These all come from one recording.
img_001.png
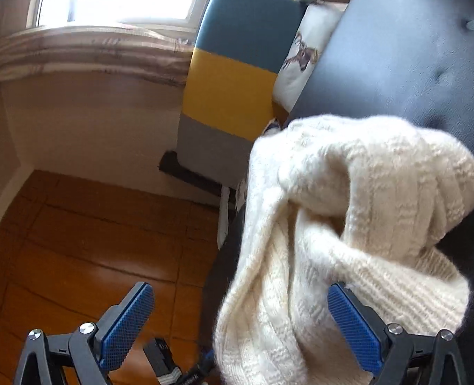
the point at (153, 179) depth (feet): 5.6
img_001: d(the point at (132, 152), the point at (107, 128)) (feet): 0.9
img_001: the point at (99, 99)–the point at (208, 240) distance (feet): 4.5
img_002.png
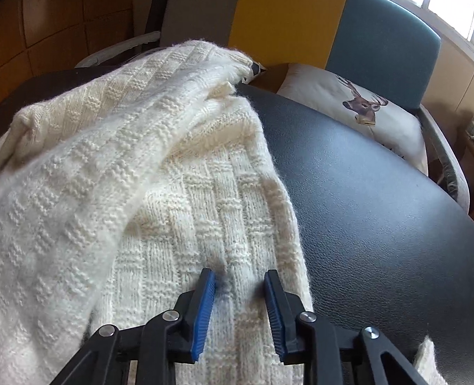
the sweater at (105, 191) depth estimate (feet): 0.3
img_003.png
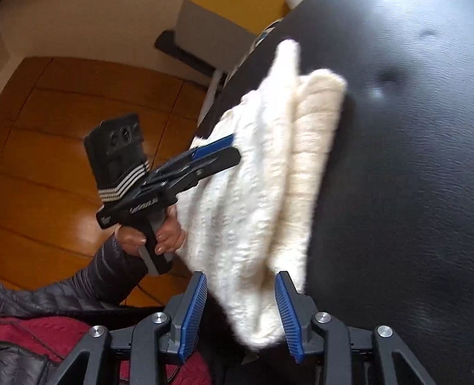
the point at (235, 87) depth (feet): 1.6
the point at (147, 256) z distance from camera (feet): 0.7
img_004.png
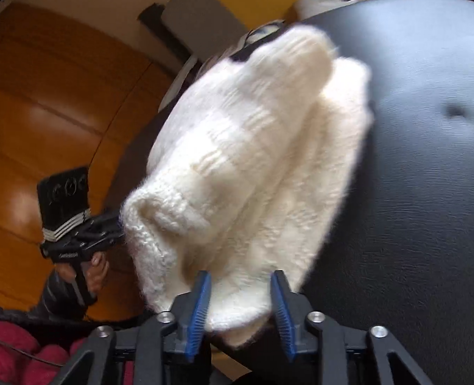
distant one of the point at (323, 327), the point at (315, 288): point at (315, 288)
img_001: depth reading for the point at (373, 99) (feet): 0.7
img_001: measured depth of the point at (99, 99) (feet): 3.9
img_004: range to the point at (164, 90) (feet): 5.0
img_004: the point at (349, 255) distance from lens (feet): 0.4
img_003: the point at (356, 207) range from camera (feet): 0.4
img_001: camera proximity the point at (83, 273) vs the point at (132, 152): point at (83, 273)
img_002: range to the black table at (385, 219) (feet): 0.6
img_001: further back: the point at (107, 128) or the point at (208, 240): point at (208, 240)
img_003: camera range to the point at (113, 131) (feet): 0.7
